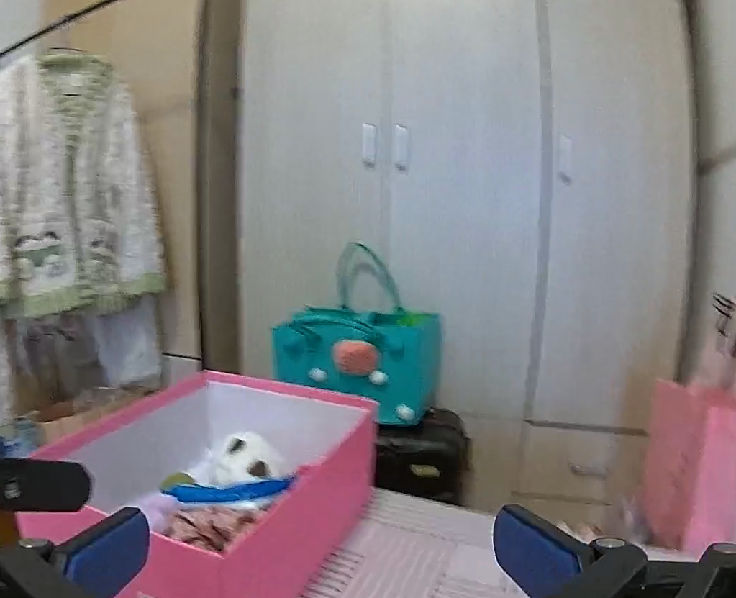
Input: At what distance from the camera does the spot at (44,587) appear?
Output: The spot at (44,587) sits about 5.9 cm away.
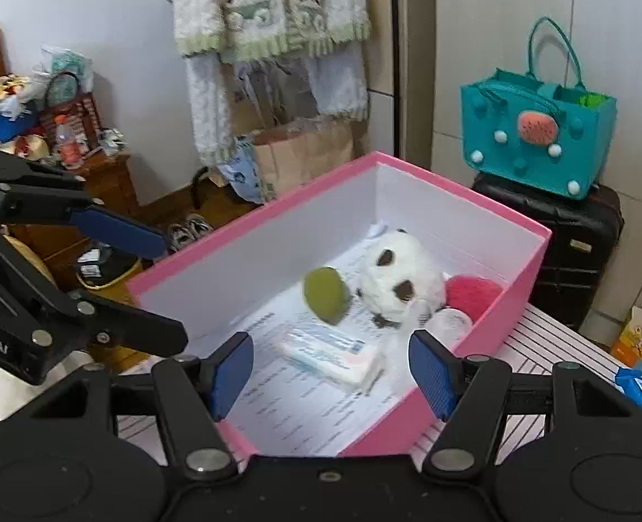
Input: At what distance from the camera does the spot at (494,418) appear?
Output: The spot at (494,418) sits about 6.9 cm away.
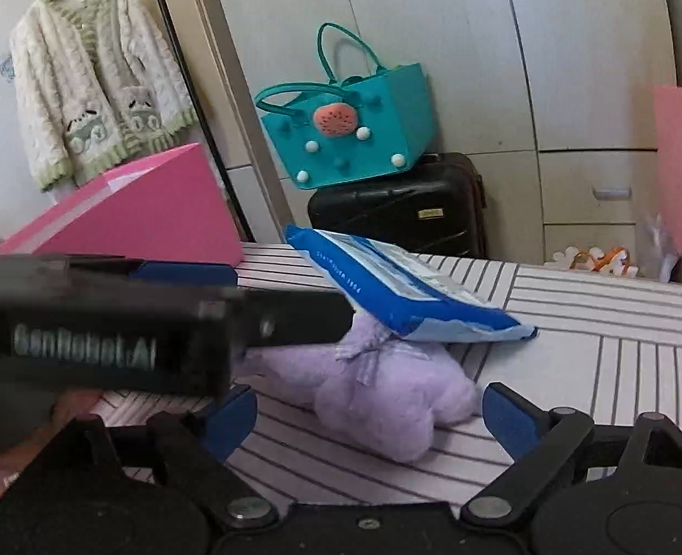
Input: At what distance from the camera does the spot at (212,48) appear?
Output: The spot at (212,48) sits about 111.6 cm away.
